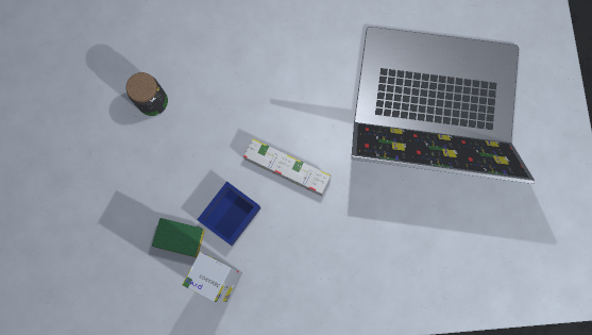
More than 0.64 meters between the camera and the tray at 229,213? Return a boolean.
True
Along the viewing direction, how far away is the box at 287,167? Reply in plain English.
1.39 meters from the camera.
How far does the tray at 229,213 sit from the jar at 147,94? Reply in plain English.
That's roughly 0.31 meters.
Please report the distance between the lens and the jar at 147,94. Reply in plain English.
Around 1.36 meters.
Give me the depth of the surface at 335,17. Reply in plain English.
Roughly 1.50 meters from the viewpoint.
